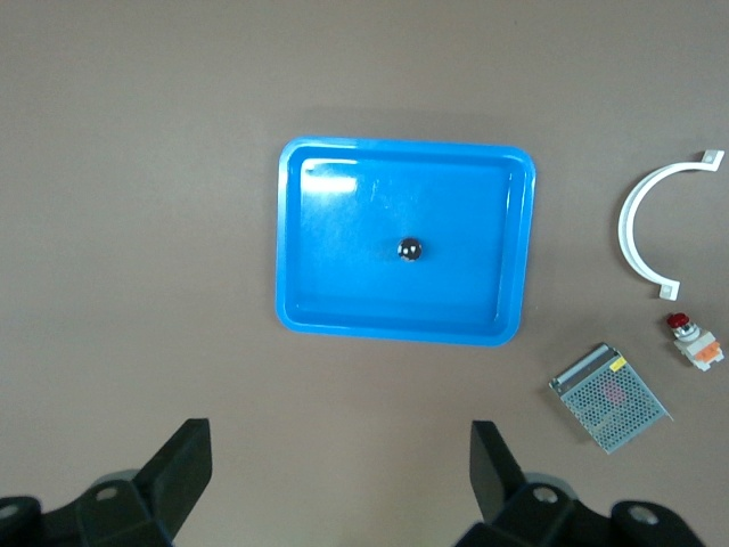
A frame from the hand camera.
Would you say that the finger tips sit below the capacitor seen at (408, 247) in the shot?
yes
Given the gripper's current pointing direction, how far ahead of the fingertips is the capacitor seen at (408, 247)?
about 0.414 m
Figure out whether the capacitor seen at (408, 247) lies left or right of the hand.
right
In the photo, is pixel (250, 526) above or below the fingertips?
below
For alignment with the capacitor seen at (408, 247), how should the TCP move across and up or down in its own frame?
0.061 m right and 0.066 m up
